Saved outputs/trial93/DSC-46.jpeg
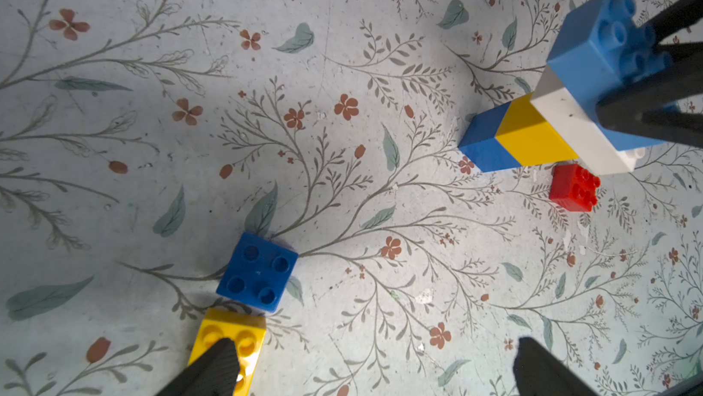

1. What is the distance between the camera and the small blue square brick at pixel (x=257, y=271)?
15.3cm, roughly.
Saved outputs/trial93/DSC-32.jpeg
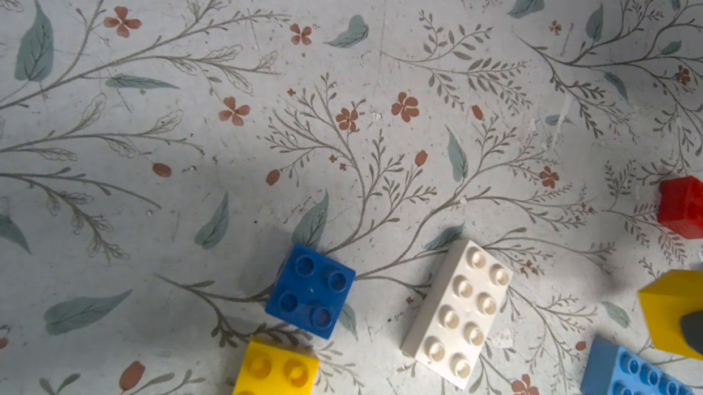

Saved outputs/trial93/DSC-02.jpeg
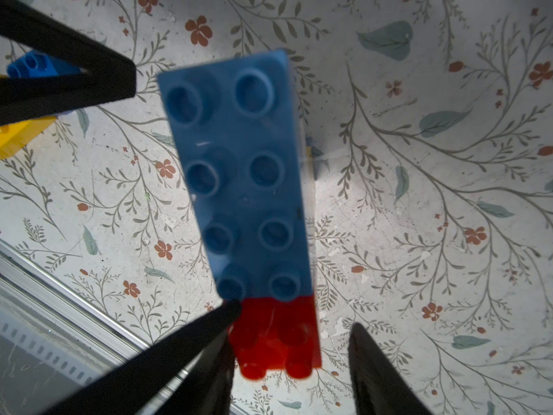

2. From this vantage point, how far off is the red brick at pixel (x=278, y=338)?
Roughly 7.9cm from the viewpoint.
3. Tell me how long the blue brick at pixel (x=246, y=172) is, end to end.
6.2cm or so.
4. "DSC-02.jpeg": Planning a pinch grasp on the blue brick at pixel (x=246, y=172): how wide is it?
Something like 2.9cm.
